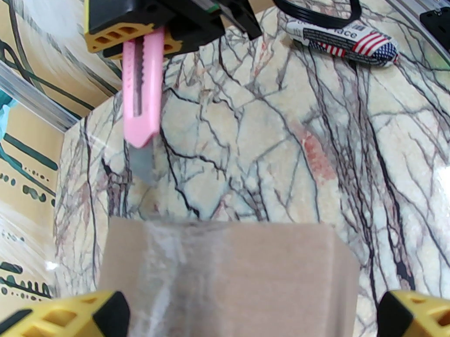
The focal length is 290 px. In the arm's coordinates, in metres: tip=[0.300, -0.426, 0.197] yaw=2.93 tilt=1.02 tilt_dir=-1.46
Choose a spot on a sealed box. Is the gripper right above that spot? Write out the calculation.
Sealed box: pixel (261, 293)
Going straight down, the gripper lands at: (258, 301)
Offset right in the image ≈ 0.001 m
Offset up in the image ≈ 0.003 m
Image right, in the arm's axes = (cos(yaw), sin(yaw)) = (cos(2.93), sin(2.93)) = (-0.978, 0.210)
Image up, in the arm's axes = (-sin(yaw), cos(yaw)) = (-0.210, -0.978)
Move = offset right × image right + offset up × image up = 0.001 × (-0.978, 0.210) + 0.003 × (-0.210, -0.978) = (-0.002, -0.003) m
Target = tip + move = (0.300, -0.426) + (-0.002, -0.003) = (0.298, -0.429) m
Distance to move = √((-0.002)² + (-0.003)²) = 0.004 m
Lined up (within 0.02 m)? 0.004 < 0.02, so yes
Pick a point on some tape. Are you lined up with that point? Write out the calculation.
Tape: pixel (161, 266)
Going straight down, the gripper lands at: (258, 301)
Offset right in the image ≈ -0.048 m
Offset up in the image ≈ 0.016 m
Image right, in the arm's axes = (cos(yaw), sin(yaw)) = (cos(2.93), sin(2.93)) = (-0.978, 0.210)
Image up, in the arm's axes = (-sin(yaw), cos(yaw)) = (-0.210, -0.978)
Move = offset right × image right + offset up × image up = -0.048 × (-0.978, 0.210) + 0.016 × (-0.210, -0.978) = (0.044, -0.026) m
Target = tip + move = (0.300, -0.426) + (0.044, -0.026) = (0.344, -0.452) m
Distance to move = √(0.044² + (-0.026)²) = 0.051 m
Lined up (within 0.02 m)? 0.051 ≥ 0.02, so no
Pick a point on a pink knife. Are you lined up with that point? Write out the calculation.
Pink knife: pixel (139, 93)
Going straight down, the gripper lands at: (258, 301)
Offset right in the image ≈ -0.056 m
Offset up in the image ≈ 0.105 m
Image right, in the arm's axes = (cos(yaw), sin(yaw)) = (cos(2.93), sin(2.93)) = (-0.978, 0.210)
Image up, in the arm's axes = (-sin(yaw), cos(yaw)) = (-0.210, -0.978)
Move = offset right × image right + offset up × image up = -0.056 × (-0.978, 0.210) + 0.105 × (-0.210, -0.978) = (0.033, -0.114) m
Target = tip + move = (0.300, -0.426) + (0.033, -0.114) = (0.333, -0.540) m
Distance to move = √(0.033² + (-0.114)²) = 0.119 m
Lined up (within 0.02 m)? 0.119 ≥ 0.02, so no
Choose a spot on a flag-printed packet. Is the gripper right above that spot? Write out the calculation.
Flag-printed packet: pixel (349, 42)
Going straight down, the gripper lands at: (258, 301)
Offset right in the image ≈ 0.069 m
Offset up in the image ≈ 0.276 m
Image right, in the arm's axes = (cos(yaw), sin(yaw)) = (cos(2.93), sin(2.93)) = (-0.978, 0.210)
Image up, in the arm's axes = (-sin(yaw), cos(yaw)) = (-0.210, -0.978)
Move = offset right × image right + offset up × image up = 0.069 × (-0.978, 0.210) + 0.276 × (-0.210, -0.978) = (-0.125, -0.255) m
Target = tip + move = (0.300, -0.426) + (-0.125, -0.255) = (0.175, -0.681) m
Distance to move = √((-0.125)² + (-0.255)²) = 0.284 m
Lined up (within 0.02 m)? 0.284 ≥ 0.02, so no
